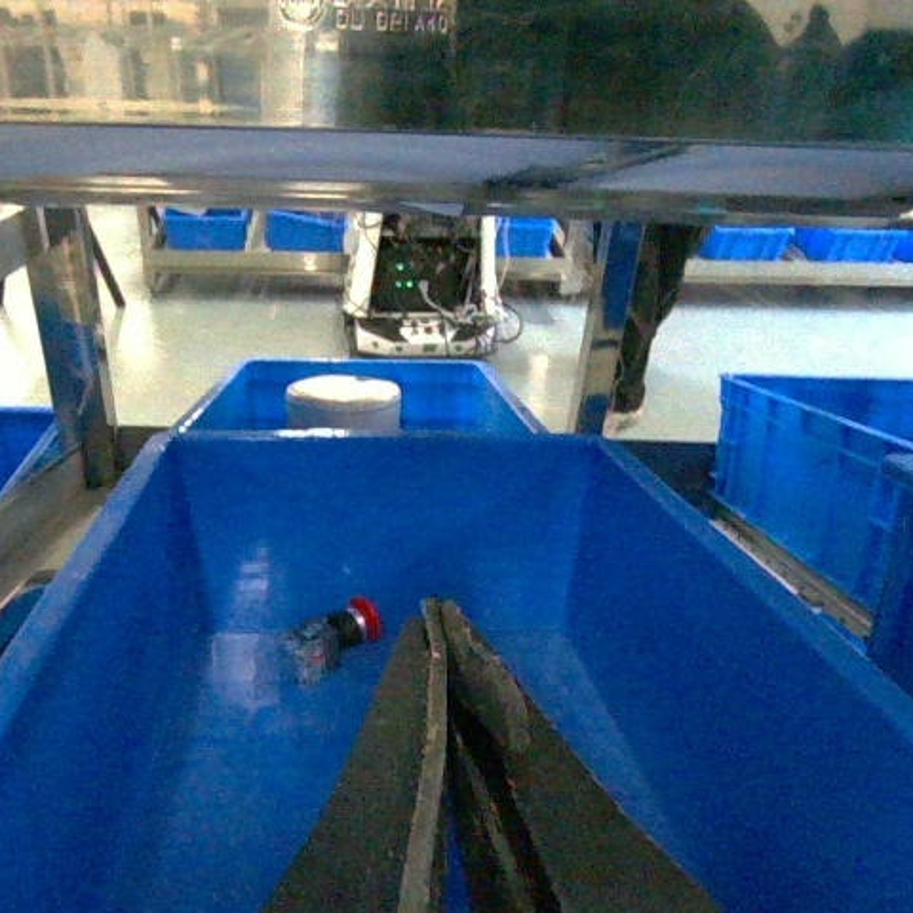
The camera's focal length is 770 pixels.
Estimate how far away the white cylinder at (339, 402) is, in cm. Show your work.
Actual size ≈ 13.8 cm
Endpoints: (286, 401), (400, 404)
Size in pixels = √((400 − 286)² + (404 − 401)²) = 114 px
Distance = focal length × actual size ÷ size in pixels = 770 × 13.8 ÷ 114 = 93.2 cm
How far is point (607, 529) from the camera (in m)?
0.562
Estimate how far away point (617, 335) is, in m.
0.923
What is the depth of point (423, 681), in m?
0.082
